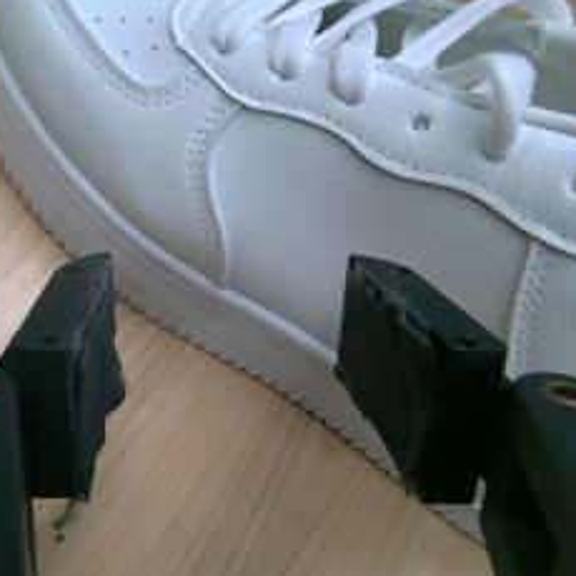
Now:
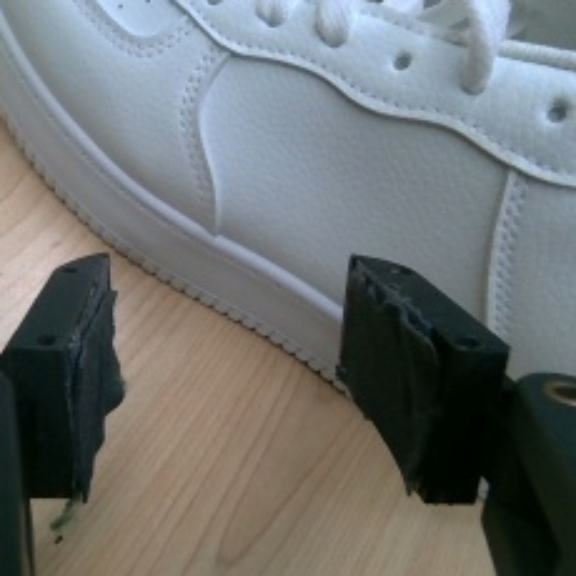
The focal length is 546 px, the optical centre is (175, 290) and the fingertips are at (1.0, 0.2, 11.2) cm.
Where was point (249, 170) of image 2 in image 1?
[260, 225]
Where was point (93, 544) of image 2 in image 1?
out of view
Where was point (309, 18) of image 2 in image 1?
[323, 74]
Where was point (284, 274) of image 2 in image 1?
[293, 329]
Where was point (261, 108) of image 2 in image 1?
[273, 164]
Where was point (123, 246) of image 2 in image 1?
[124, 293]
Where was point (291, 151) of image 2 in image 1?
[304, 208]
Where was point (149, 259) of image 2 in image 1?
[151, 307]
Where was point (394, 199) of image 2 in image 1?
[410, 261]
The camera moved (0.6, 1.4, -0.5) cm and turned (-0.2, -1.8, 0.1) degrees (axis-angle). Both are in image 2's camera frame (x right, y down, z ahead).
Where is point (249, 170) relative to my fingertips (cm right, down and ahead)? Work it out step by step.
In image 1: (260, 225)
Lens distortion: small
With the camera's turn undone = (260, 225) rotated by (0.2, 1.8, -0.1) degrees = (278, 223)
Disparity in y = 223 − 170 = 53 px
Pixels from centre = 223 − 290 = -67 px
Depth = (focal length × move down − pixels from centre × move ahead) / disparity = (546 × 1.4 − (-67) × (-0.5)) / 53 = (764.4 − 33.5) / 53 = 730.9 / 53 = 13.8 cm
Right of the camera = (x − centre x) × depth / focal length = (249 − 175) × 13.8 / 546 = 1.9 cm
Down from the camera = (y − centre y) × depth / focal length = (170 − 290) × 13.8 / 546 = -3.0 cm
Offset = (right, down, depth) − fingertips = (1.9, -3.0, 13.8) − (1.0, 0.2, 11.2) = (0.9, -3.2, 2.6) cm
Is that point where the fingertips would close? no
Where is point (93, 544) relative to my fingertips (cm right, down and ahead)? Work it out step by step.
In image 1: out of view, so can't triangulate
Depth ≈ 13.7 cm
Right of the camera = (x − centre x) × depth / focal length = (93 − 175) × 13.7 / 546 = -2.1 cm
Down from the camera = (y − centre y) × depth / focal length = (544 − 290) × 13.7 / 546 = 6.4 cm
Offset = (right, down, depth) − fingertips = (-2.1, 6.4, 13.7) − (1.0, 0.2, 11.2) = (-3.1, 6.2, 2.5) cm
Is that point where the fingertips would close? no
